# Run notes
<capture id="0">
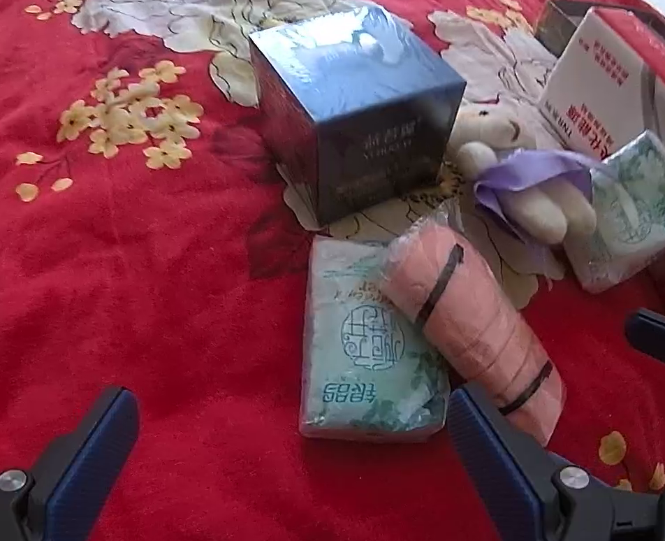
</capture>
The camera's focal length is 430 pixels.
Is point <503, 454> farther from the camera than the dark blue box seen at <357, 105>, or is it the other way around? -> The dark blue box seen at <357, 105>.
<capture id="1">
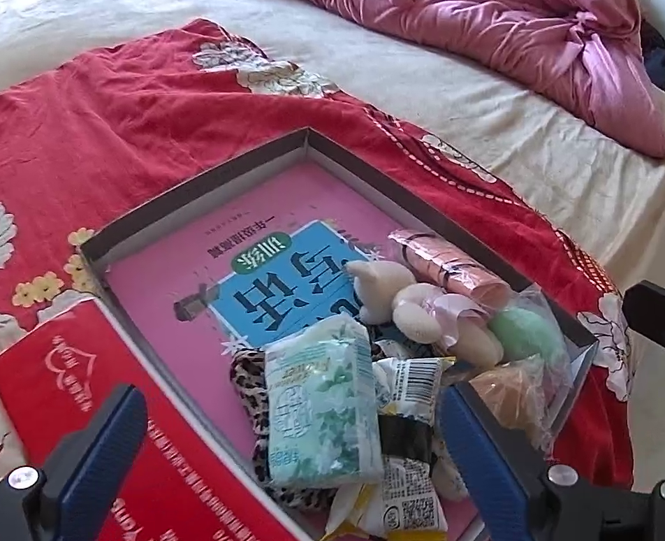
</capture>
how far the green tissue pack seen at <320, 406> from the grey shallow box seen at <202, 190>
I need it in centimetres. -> About 21.0 cm.
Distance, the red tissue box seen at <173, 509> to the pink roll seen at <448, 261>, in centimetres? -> About 20.7 cm.
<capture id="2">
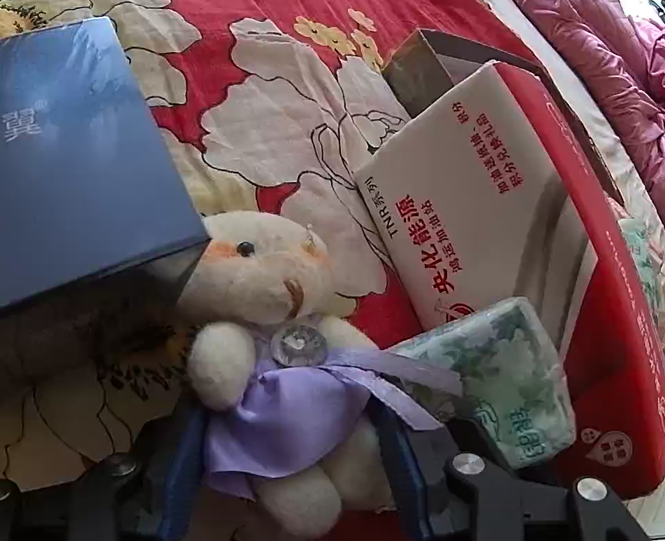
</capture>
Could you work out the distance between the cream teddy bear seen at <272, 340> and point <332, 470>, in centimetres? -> About 3.6 cm.
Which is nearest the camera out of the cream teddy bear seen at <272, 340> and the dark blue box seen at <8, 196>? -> The dark blue box.
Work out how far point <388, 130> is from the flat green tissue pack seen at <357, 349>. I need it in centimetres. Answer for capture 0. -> About 9.1 cm.
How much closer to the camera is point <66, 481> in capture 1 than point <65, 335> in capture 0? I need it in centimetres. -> 9.2 cm.
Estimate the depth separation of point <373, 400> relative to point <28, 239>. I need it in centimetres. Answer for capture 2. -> About 3.9 cm.
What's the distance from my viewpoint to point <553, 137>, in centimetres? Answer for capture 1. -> About 50.2 cm.
